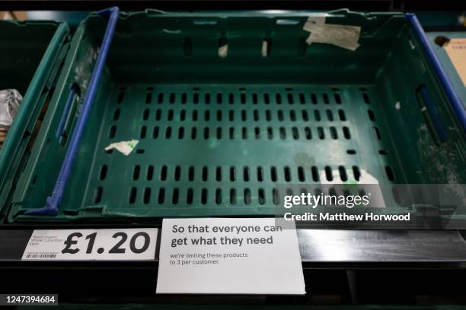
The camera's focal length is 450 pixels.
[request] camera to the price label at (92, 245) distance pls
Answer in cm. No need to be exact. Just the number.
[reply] 49
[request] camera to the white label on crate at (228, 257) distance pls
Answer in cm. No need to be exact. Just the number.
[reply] 48
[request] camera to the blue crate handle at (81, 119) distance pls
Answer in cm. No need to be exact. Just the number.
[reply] 56
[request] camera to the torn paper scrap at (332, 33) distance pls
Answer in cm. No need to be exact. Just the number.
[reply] 73
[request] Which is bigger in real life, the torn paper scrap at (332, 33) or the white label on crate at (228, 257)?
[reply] white label on crate
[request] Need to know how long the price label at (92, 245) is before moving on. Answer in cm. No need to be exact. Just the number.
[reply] 14
